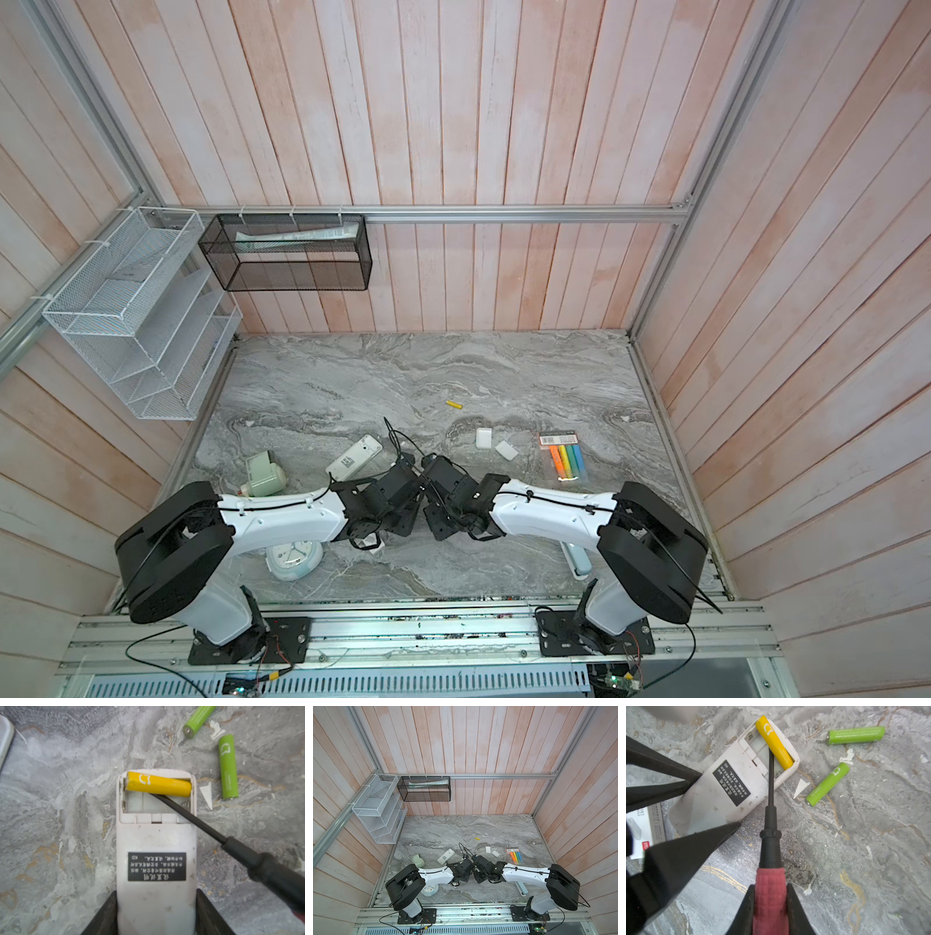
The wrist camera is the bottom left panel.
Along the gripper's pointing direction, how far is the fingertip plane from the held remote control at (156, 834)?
Approximately 0.8 cm.
